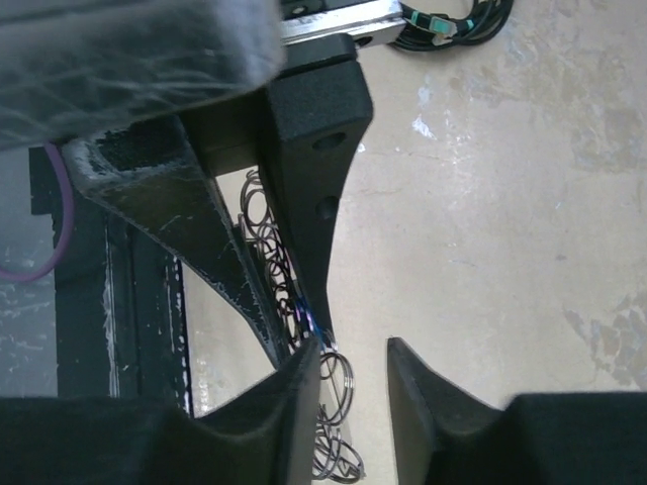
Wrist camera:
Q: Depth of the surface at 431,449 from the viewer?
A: Its depth is about 4.5 cm.
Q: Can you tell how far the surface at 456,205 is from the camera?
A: About 43.1 cm.
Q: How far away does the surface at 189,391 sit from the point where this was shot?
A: It's roughly 40.7 cm from the lens.
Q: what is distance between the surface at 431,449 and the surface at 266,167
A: The distance is about 9.0 cm.
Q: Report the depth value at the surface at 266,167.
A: Looks like 12.0 cm.
